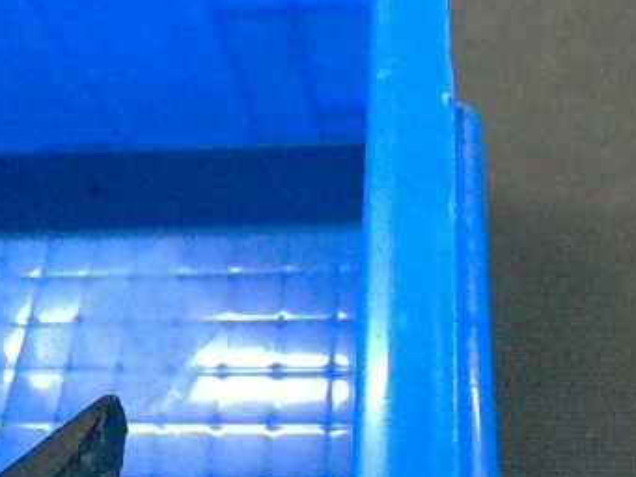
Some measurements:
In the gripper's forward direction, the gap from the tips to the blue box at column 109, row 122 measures 9.3 in.
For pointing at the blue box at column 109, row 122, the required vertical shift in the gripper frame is down.
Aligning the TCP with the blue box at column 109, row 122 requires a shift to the left.
